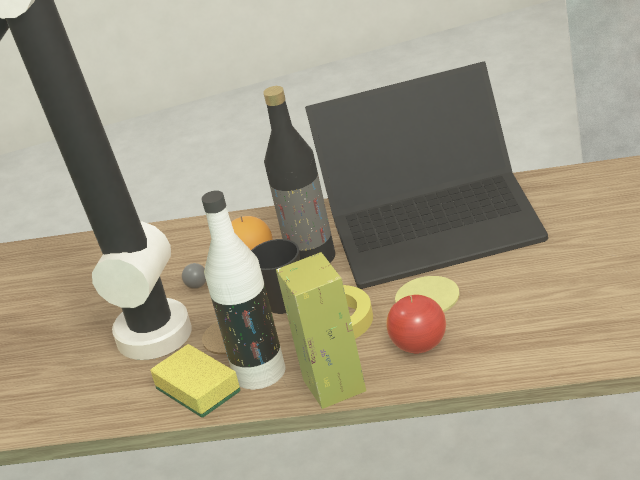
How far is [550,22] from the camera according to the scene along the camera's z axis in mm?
4512

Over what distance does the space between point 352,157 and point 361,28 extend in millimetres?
2152

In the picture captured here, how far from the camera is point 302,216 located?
7.525ft

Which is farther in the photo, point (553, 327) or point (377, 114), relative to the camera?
point (377, 114)

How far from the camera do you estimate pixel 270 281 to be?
222.7cm

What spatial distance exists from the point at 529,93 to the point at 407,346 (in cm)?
220.5

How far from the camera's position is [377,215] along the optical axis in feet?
7.95

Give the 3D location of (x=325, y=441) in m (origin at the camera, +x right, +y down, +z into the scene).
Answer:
(0.011, 0.418, 3.137)

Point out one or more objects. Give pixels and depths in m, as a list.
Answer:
- sponge (195, 380): 2.114 m
- bottle (295, 182): 2.261 m

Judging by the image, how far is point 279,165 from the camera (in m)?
2.25

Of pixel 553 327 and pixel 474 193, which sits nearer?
pixel 553 327

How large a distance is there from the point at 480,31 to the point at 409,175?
2192 mm

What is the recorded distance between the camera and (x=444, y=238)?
2.33 m

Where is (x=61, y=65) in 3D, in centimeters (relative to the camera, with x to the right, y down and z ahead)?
(-34.3, -23.2, 200.6)

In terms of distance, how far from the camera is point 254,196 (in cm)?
400.2

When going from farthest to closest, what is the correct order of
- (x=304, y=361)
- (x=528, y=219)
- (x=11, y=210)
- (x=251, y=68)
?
1. (x=251, y=68)
2. (x=11, y=210)
3. (x=528, y=219)
4. (x=304, y=361)

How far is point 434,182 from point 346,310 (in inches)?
19.93

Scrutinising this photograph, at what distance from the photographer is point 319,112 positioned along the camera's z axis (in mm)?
2435
